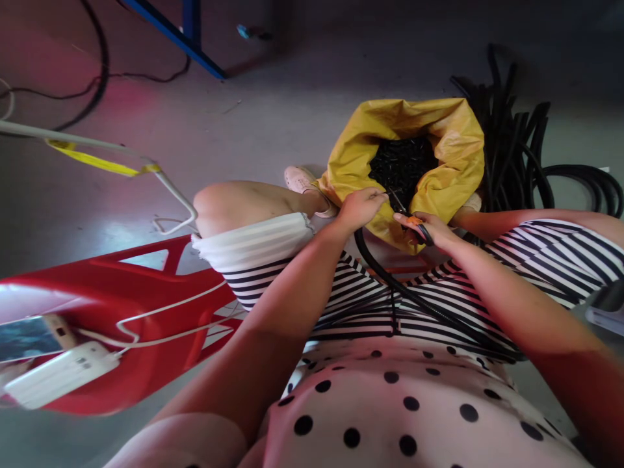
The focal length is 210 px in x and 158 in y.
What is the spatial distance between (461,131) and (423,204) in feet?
0.825

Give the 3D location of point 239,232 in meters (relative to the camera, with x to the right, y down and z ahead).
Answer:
(-0.091, -0.003, 0.322)

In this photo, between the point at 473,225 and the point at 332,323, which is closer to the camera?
the point at 332,323

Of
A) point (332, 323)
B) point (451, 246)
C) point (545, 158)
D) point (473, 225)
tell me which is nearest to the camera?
point (451, 246)

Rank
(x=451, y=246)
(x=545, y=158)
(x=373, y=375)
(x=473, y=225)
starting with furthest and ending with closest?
(x=545, y=158), (x=473, y=225), (x=451, y=246), (x=373, y=375)

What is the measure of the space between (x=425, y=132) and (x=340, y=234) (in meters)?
0.568

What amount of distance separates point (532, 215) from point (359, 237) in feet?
1.124

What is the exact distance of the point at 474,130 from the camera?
1.329 ft

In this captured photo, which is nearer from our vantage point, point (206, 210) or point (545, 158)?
point (206, 210)

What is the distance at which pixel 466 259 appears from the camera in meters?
0.269

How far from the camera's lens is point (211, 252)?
0.345 m

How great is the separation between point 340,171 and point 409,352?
514 millimetres

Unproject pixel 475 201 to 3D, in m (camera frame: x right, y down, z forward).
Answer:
(0.537, -0.146, 0.565)

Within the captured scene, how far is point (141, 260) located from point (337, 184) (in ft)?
3.126

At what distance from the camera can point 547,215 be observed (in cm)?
26.1

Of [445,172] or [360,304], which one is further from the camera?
[445,172]

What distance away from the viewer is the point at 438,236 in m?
0.297

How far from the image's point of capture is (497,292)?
8.72 inches

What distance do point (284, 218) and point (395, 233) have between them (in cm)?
29.7

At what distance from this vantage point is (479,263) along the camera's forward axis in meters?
0.250

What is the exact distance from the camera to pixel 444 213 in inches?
22.04

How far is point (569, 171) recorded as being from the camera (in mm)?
500

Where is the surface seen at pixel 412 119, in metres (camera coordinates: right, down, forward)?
(0.264, -0.416, 0.502)
